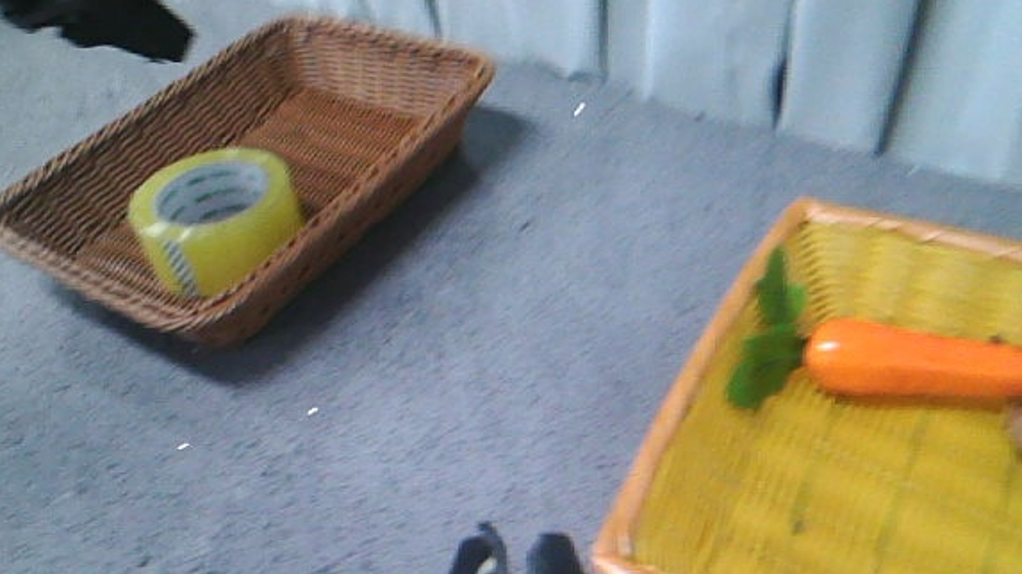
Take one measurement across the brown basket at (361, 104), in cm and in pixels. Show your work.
Actual size ~ 33.5 cm
Opposite edges: (82, 291), (461, 49)
Size in pixels = sqrt((461 - 82)**2 + (291 - 49)**2) = 450 px
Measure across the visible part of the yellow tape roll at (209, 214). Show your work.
Actual size ~ 10.5 cm
Opposite edges: (147, 252), (289, 181)
Size in pixels = sqrt((289 - 147)**2 + (252 - 181)**2) = 159 px
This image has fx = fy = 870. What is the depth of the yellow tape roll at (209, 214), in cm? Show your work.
Distance = focal length * actual size / size in pixels = 870 * 10.5 / 159 = 57.5 cm
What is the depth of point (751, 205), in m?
0.637
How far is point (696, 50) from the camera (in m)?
0.672
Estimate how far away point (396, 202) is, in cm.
66.1
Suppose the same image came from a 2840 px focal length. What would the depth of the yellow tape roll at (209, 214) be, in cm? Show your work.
Distance = focal length * actual size / size in pixels = 2840 * 10.5 / 159 = 187.5 cm
